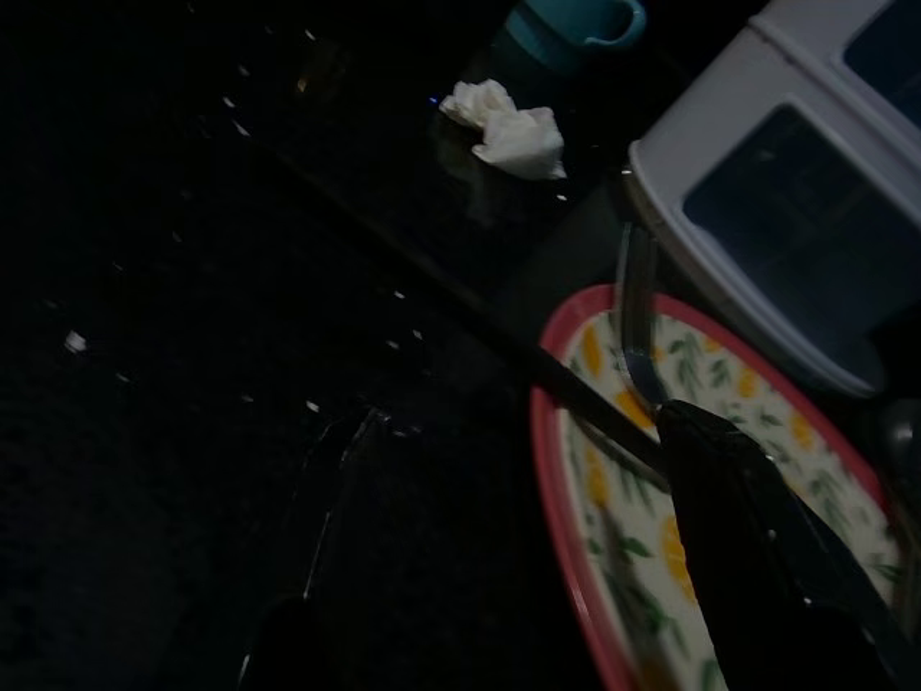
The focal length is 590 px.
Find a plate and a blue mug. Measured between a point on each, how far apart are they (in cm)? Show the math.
Plate: pixel (631, 590), depth ~ 15.2 cm
Blue mug: pixel (561, 32), depth ~ 47.0 cm
Offset across the image ~ 31.7 cm
Depth offset = 47.0 - 15.2 = 31.8 cm
Total distance = sqrt(offset across the image**2 + depth offset**2) = sqrt(31.7**2 + 31.8**2) = 44.9 cm
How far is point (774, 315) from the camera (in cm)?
35.1
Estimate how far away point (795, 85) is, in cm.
31.8
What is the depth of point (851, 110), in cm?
30.0
